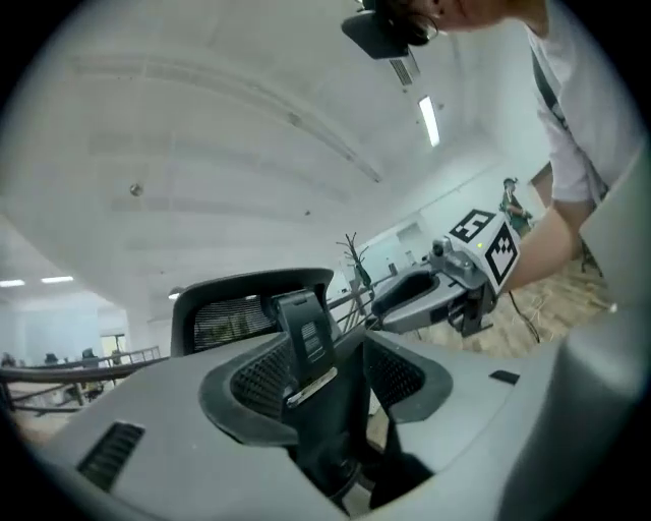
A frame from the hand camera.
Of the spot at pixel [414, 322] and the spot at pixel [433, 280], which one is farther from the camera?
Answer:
spot at pixel [433, 280]
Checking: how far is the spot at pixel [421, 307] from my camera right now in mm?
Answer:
143
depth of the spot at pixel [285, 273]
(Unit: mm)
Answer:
250
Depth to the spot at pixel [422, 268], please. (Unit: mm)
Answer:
208
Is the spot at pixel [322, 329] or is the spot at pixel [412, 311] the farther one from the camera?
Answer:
spot at pixel [322, 329]
